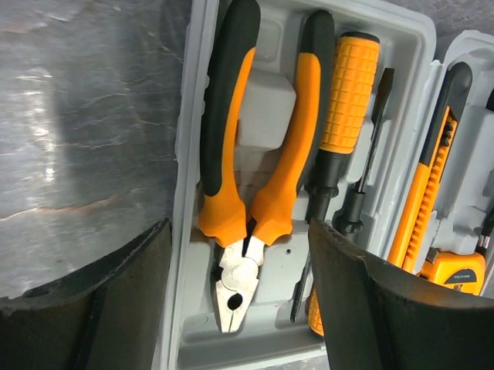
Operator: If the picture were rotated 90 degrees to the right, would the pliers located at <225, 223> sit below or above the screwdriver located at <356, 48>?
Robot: Above.
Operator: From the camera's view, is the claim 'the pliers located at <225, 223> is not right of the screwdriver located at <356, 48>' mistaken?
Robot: No.
